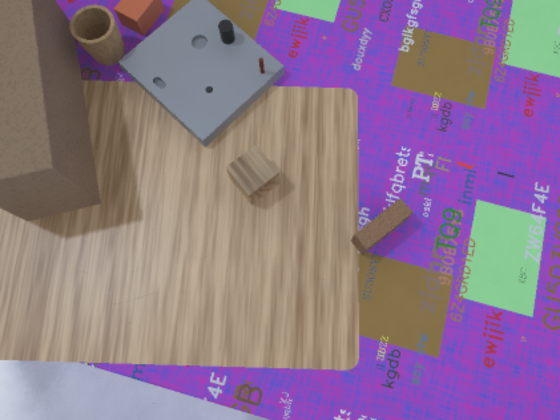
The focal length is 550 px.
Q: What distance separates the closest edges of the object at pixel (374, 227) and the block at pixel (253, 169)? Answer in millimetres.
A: 96 mm
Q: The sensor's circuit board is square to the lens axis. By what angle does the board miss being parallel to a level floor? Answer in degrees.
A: 14°
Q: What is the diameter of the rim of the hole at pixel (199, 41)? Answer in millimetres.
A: 18 mm
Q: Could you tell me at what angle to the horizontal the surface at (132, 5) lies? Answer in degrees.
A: 0°
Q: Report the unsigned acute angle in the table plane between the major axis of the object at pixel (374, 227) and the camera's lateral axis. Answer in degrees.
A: 38°
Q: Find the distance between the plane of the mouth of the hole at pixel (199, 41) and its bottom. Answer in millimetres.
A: 7 mm
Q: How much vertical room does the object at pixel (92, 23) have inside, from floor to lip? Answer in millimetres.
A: 52 mm
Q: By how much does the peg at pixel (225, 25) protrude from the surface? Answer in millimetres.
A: 25 mm
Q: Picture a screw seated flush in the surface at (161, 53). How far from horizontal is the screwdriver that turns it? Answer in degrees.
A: 90°
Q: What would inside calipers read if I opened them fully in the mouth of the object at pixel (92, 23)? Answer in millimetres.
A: 39 mm
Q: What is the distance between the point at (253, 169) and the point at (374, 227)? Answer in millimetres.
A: 133 mm
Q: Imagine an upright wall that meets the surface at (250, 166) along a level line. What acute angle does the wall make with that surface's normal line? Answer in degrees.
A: 0°
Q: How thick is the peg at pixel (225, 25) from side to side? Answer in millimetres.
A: 16 mm
